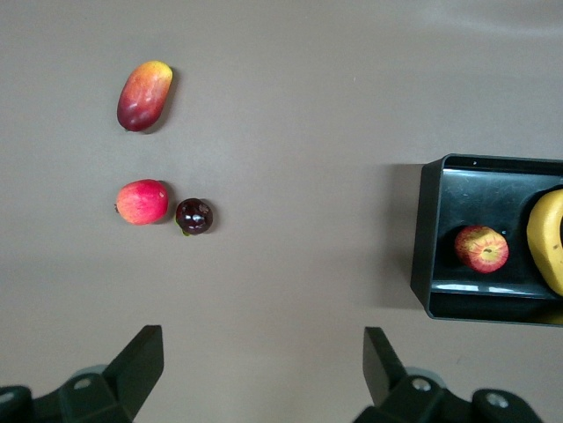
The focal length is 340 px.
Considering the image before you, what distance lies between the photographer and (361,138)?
0.575m

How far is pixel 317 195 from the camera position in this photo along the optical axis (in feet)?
1.928

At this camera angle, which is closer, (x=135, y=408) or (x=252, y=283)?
(x=135, y=408)

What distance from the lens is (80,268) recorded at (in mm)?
618

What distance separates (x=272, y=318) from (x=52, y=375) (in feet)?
1.438

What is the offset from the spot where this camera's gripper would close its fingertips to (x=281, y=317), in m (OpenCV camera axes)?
(0.006, 0.122, 0.450)

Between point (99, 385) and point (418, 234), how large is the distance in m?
0.547

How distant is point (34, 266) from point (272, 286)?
43.8 centimetres

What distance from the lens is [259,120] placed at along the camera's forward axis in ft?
1.892

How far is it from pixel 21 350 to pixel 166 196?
1.393 feet

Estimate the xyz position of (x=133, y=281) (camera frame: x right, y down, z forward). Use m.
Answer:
(-0.274, 0.120, 0.617)

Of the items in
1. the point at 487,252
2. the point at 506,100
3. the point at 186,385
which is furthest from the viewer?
the point at 186,385

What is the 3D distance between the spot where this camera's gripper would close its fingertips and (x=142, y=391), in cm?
5.6

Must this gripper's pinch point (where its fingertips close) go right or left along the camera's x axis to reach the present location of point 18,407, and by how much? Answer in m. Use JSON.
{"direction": "left", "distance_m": 0.063}

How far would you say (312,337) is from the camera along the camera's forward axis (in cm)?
61.7

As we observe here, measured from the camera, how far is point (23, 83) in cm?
58.4

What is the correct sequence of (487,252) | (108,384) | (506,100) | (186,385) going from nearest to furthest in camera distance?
1. (108,384)
2. (487,252)
3. (506,100)
4. (186,385)

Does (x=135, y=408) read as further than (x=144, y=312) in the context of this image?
No

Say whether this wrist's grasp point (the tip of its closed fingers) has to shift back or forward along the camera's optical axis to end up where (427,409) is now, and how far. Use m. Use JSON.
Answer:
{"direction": "back", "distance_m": 0.071}

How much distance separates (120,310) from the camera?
0.624 meters

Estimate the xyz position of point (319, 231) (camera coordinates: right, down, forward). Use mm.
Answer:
(62, 28, 595)

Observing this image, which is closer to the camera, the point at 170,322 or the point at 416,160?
the point at 416,160

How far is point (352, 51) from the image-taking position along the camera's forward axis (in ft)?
1.838

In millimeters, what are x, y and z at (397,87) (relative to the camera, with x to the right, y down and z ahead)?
(188, -212, 564)

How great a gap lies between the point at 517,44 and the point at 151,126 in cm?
62.2

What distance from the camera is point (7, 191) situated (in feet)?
1.986

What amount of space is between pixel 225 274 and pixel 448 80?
0.502 metres
